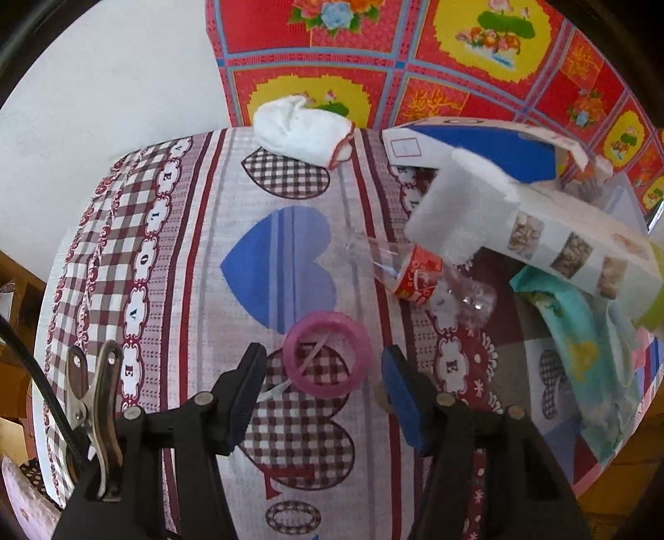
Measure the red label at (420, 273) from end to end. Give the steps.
Physical size ≈ 2.9 cm
Edge pixels: (407, 300), (431, 252)
Apparent size = sqrt((431 - 407)^2 + (300 - 252)^2) = 54 px
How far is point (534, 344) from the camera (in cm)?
13.8
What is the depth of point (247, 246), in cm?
15.8
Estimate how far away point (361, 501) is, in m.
0.102
